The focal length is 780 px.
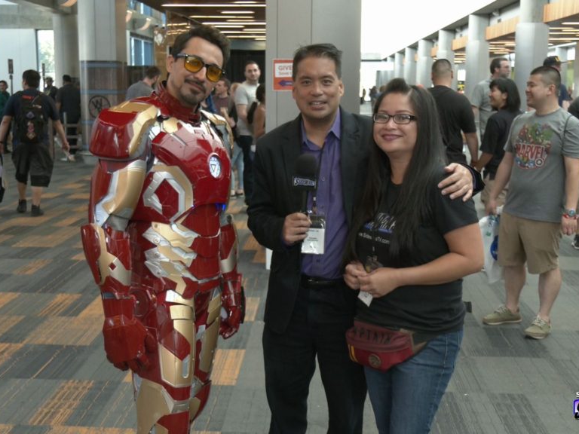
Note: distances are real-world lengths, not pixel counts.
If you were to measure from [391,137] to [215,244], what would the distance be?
675 millimetres

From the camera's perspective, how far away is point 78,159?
1677 cm

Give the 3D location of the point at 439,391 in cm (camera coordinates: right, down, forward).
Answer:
(44, 51, 230)

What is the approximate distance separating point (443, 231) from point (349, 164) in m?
0.44

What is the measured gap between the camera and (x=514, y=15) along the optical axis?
2867 cm

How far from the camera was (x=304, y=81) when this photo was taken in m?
2.55

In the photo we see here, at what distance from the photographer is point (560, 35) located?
3402 cm

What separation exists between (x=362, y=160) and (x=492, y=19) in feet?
104

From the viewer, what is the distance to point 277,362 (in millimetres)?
2681

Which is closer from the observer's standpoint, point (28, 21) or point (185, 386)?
point (185, 386)

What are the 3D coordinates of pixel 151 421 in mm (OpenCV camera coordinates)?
(-426, 634, 2420)

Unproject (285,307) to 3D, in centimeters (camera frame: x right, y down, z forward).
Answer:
(-1, 30, 260)

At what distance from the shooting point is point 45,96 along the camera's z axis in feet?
30.1

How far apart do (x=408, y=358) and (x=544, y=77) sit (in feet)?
9.48

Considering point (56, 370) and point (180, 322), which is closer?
point (180, 322)

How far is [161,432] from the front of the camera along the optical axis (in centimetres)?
243

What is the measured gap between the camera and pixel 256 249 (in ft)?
25.0

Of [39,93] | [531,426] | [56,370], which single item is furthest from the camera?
[39,93]

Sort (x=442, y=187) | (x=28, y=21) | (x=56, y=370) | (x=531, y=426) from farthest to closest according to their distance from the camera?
(x=28, y=21) > (x=56, y=370) > (x=531, y=426) > (x=442, y=187)

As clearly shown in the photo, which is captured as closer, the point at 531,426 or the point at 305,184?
the point at 305,184

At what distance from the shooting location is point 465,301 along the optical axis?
18.9 feet

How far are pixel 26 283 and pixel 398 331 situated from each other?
4.62 metres

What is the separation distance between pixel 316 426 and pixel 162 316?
147 centimetres
